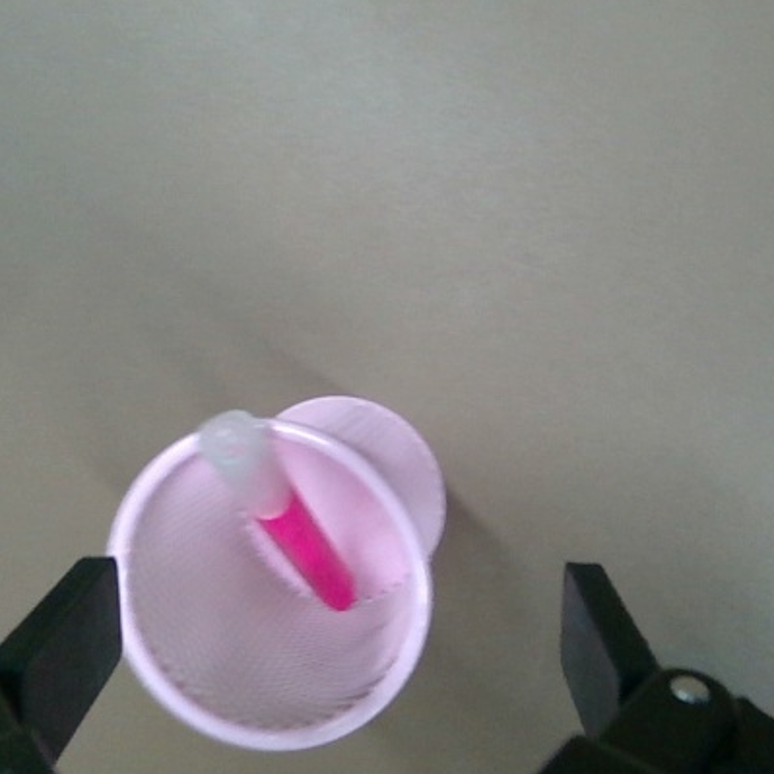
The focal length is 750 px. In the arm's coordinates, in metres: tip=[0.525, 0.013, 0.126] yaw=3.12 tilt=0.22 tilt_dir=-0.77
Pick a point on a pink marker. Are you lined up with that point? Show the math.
Pink marker: pixel (301, 542)
Spot straight below the gripper: (412, 513)
Gap right in the image ~ -0.028 m
Gap up in the image ~ 0.000 m
Image right, in the arm's axes = (cos(yaw), sin(yaw)) = (cos(3.12), sin(3.12)) = (-1.000, 0.022)
Image up, in the arm's axes = (-sin(yaw), cos(yaw)) = (-0.022, -1.000)
Move = gap right * image right + gap up * image up = -0.028 * (-1.000, 0.022) + 0.000 * (-0.022, -1.000) = (0.028, -0.001) m
Target = tip + move = (0.525, 0.013) + (0.028, -0.001) = (0.553, 0.012) m
Distance to move = sqrt(0.028**2 + (-0.001)**2) = 0.028 m
Lined up (within 0.02 m)? 0.028 >= 0.02, so no
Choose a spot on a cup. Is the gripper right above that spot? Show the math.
Cup: pixel (181, 629)
Spot straight below the gripper: (412, 513)
Gap right in the image ~ -0.063 m
Gap up in the image ~ -0.024 m
Image right, in the arm's axes = (cos(yaw), sin(yaw)) = (cos(3.12), sin(3.12)) = (-1.000, 0.022)
Image up, in the arm's axes = (-sin(yaw), cos(yaw)) = (-0.022, -1.000)
Move = gap right * image right + gap up * image up = -0.063 * (-1.000, 0.022) + (-0.024) * (-0.022, -1.000) = (0.064, 0.023) m
Target = tip + move = (0.525, 0.013) + (0.064, 0.023) = (0.589, 0.036) m
Distance to move = sqrt(0.064**2 + 0.023**2) = 0.068 m
Lined up (within 0.02 m)? 0.068 >= 0.02, so no
